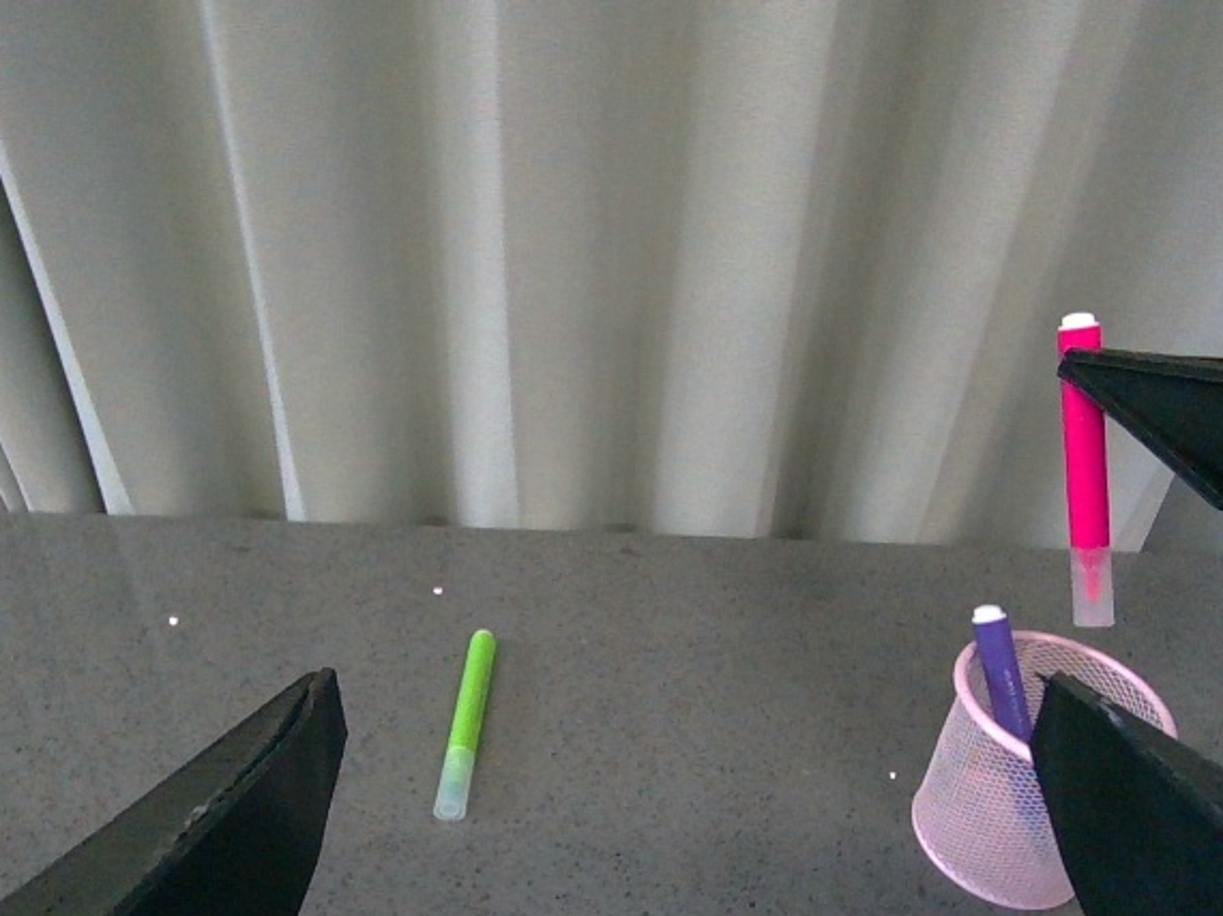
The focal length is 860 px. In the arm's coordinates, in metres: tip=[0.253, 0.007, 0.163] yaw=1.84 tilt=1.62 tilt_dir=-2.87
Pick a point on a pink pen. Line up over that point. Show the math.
Pink pen: at (1082, 417)
Spot straight below the gripper: below the image
Gap right in the image ≈ 0.167 m
Gap up in the image ≈ 0.209 m
Image right, in the arm's axes = (cos(yaw), sin(yaw)) = (cos(1.84), sin(1.84)) = (-0.266, 0.964)
Image up, in the arm's axes = (-sin(yaw), cos(yaw)) = (-0.964, -0.266)
Move = gap right · image right + gap up · image up = 0.167 · (-0.266, 0.964) + 0.209 · (-0.964, -0.266) = (-0.246, 0.105) m
New position = tip + move = (0.253, 0.007) + (-0.246, 0.105) = (0.007, 0.112) m
Length of the move = √((-0.246)² + 0.105²) = 0.267 m
Already lined up (within 0.02 m)? 0.267 ≥ 0.02, so no
